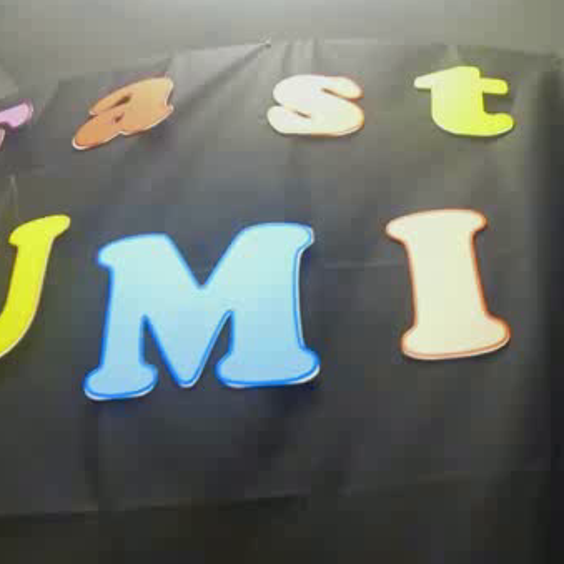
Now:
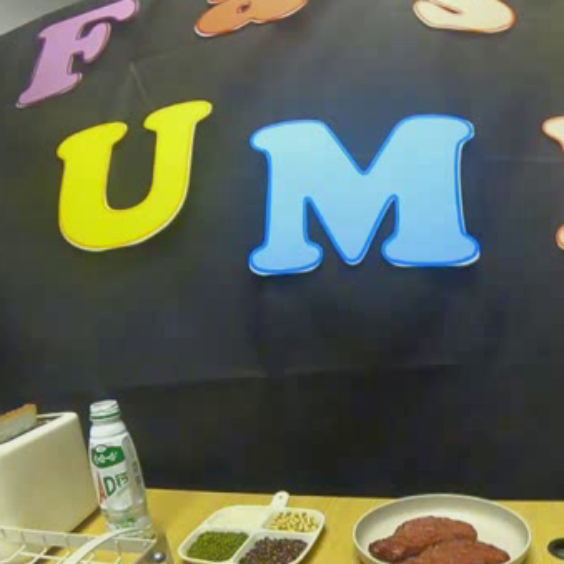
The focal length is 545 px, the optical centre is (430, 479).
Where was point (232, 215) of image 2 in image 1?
[73, 336]
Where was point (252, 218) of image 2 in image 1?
[91, 339]
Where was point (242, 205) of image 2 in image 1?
[83, 325]
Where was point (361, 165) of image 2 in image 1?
[200, 280]
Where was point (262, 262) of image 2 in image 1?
[97, 386]
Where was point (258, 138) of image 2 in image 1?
[105, 255]
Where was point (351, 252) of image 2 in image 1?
[186, 373]
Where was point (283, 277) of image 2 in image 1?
[118, 401]
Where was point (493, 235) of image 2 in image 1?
[334, 347]
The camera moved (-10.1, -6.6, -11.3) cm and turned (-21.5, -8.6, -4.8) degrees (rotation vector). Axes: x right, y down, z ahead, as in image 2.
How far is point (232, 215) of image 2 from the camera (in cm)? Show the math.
Same point in image 1: (73, 336)
Lens distortion: too large to triangulate
Depth by eye ≈ 71.0 cm
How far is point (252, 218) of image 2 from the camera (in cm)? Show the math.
Same point in image 1: (91, 339)
Lens distortion: too large to triangulate
Depth by eye ≈ 71.5 cm
